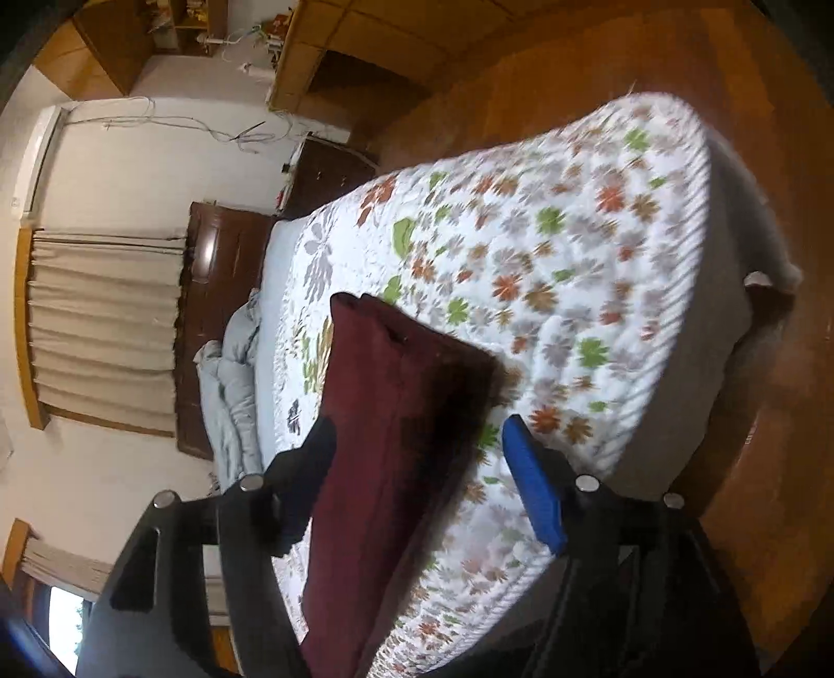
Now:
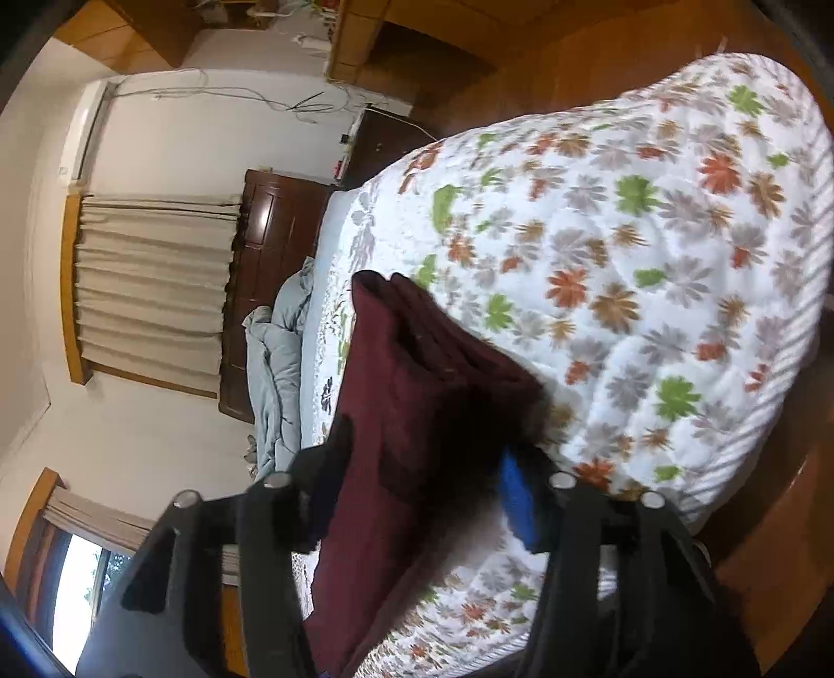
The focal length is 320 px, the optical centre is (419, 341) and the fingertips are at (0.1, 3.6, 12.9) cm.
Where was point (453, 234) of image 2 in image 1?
[415, 258]
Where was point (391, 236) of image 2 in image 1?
[354, 263]
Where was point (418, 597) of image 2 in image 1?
[420, 569]
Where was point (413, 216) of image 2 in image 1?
[375, 244]
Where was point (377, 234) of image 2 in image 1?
[337, 261]
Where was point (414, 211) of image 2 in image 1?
[375, 240]
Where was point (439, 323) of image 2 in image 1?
[411, 326]
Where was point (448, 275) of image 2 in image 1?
[414, 290]
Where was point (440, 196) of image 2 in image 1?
[400, 227]
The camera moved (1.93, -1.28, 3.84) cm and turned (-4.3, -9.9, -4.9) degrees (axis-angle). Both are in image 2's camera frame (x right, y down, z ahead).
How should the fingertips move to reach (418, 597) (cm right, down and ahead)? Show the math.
Match in image 1: (420, 569)
Lens distortion: too large to triangulate
Depth by eye ~ 14.7 cm
Right of the camera ~ 0.0 cm
Down from the camera ~ 15.5 cm
From the fingertips = (right, down, depth) - fingertips = (0.0, 15.5, 14.7) - (0.1, 3.6, 12.9) = (-0.1, 11.9, 1.8) cm
Would the fingertips close on that exact spot? no
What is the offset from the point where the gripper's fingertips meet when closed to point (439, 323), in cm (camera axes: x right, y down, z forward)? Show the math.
Match in image 1: (411, 326)
Lens distortion: small
With the camera's turn undone = (411, 326) rotated by (4.3, 9.9, 4.9) degrees = (469, 303)
Disparity in x = 469 - 439 = 30 px
Pixels from centre = 469 - 419 = 50 px
Depth = (focal length * move right - pixels from centre * move ahead) / disparity = (320 * 1.93 - 50 * 3.84) / 30 = (617.6 - 192) / 30 = 425.6 / 30 = 14.2 cm
Right of the camera = (x - centre x) * depth / focal length = (439 - 419) * 14.2 / 320 = 0.9 cm
Down from the camera = (y - centre y) * depth / focal length = (323 - 341) * 14.2 / 320 = -0.8 cm
From the fingertips = (right, down, depth) - fingertips = (0.9, -0.8, 14.2) - (0.1, 3.6, 12.9) = (0.8, -4.4, 1.3) cm
Would the fingertips close on that exact spot? no
